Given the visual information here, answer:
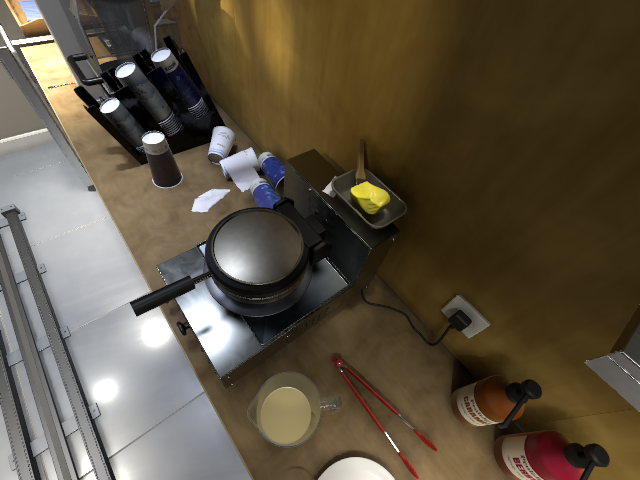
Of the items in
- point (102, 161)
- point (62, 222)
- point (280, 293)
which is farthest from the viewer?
point (62, 222)

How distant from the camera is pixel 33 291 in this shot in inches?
60.74

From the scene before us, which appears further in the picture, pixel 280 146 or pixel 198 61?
pixel 198 61

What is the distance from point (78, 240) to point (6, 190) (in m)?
0.624

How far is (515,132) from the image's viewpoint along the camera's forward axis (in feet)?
1.468

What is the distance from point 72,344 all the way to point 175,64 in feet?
4.456

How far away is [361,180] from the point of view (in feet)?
2.233

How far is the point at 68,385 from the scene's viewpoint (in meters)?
1.338

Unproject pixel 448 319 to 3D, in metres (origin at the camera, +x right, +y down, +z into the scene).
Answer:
(0.285, 0.176, 0.698)

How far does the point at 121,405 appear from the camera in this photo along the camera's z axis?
135.6cm

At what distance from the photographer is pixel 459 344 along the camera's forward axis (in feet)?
2.481

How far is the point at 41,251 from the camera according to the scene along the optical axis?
5.601ft

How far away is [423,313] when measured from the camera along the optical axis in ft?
2.670

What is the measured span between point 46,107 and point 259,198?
55.56 inches

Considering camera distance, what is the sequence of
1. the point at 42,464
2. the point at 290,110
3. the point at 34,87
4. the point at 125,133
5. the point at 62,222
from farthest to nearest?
the point at 62,222 > the point at 34,87 > the point at 42,464 > the point at 125,133 > the point at 290,110

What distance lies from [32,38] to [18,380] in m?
1.477

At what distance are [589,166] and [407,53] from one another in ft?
1.042

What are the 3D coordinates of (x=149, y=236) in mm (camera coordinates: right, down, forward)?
(-474, -10, 876)

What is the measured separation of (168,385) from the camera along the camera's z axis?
1.422 meters

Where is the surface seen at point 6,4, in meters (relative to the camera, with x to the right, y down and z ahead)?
(-1.485, -1.116, 1.492)

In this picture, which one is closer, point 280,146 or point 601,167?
point 601,167

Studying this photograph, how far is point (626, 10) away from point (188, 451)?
66.94 inches

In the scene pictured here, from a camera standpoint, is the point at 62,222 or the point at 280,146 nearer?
the point at 280,146
